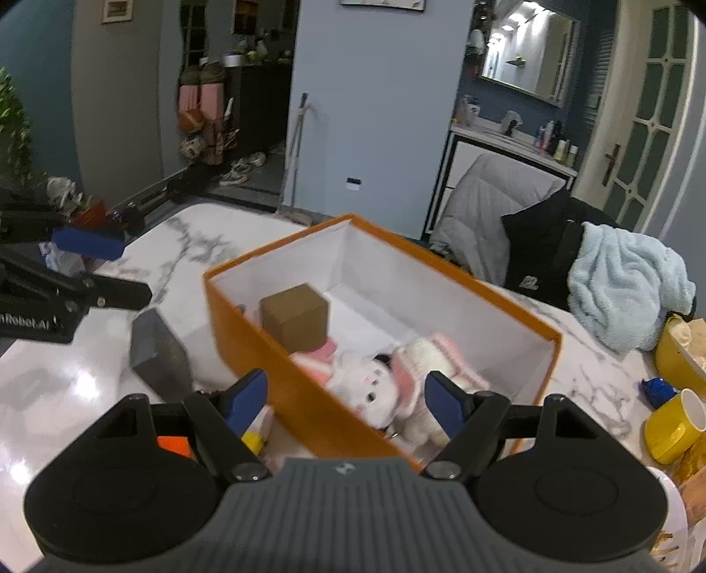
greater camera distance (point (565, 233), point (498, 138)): point (498, 138)
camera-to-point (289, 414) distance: 277 mm
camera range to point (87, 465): 46 mm
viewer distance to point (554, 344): 293 mm
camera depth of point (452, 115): 1511 mm
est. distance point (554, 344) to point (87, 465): 366 mm
